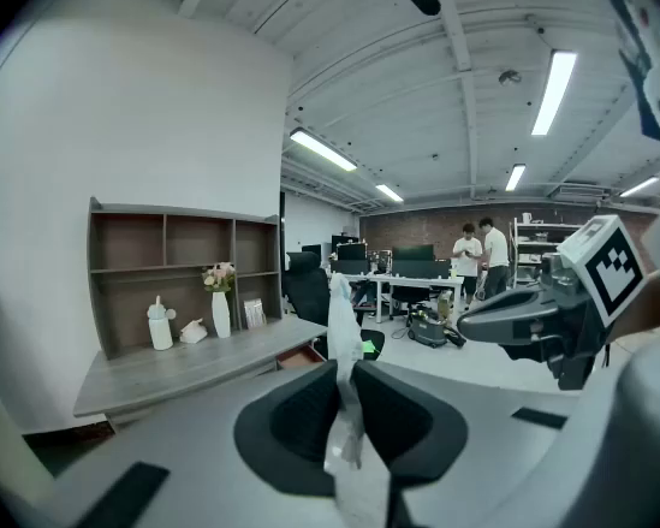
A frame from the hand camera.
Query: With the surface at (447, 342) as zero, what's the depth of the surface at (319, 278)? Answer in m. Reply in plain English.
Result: My estimate is -0.28 m.
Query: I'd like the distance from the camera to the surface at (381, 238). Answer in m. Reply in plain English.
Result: That's 5.21 m.
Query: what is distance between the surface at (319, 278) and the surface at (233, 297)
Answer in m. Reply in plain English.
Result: Close to 0.82 m.
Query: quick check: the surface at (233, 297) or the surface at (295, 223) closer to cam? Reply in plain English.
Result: That would be the surface at (233, 297).
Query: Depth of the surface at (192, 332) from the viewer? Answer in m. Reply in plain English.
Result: Looks like 0.66 m.
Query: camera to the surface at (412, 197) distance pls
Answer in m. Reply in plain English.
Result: Close to 4.53 m.
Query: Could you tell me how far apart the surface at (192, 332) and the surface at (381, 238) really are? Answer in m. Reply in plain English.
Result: ~5.13 m
